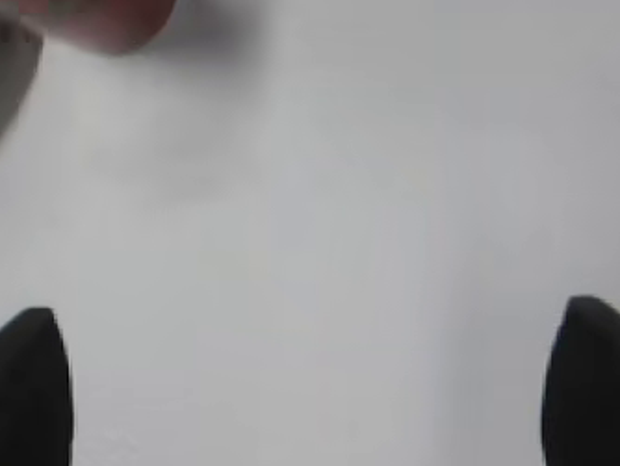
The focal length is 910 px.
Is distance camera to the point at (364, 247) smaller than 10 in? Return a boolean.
False
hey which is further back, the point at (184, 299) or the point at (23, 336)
The point at (184, 299).
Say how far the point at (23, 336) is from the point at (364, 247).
10 in.
